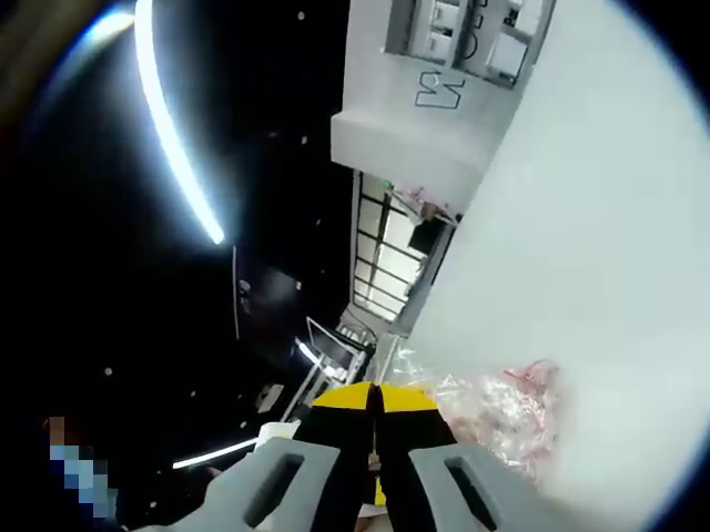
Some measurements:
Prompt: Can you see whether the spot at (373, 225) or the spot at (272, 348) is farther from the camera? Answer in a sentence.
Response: It's the spot at (373, 225).

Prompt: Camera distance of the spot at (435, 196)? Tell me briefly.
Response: About 264 cm from the camera.

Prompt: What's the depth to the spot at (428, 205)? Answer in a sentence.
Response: The depth is 255 cm.

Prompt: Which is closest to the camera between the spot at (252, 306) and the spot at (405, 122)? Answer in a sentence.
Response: It's the spot at (252, 306).

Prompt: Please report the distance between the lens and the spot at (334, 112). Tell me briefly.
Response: Somewhere near 249 cm.

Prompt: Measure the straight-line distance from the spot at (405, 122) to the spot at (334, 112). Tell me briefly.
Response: ~100 cm

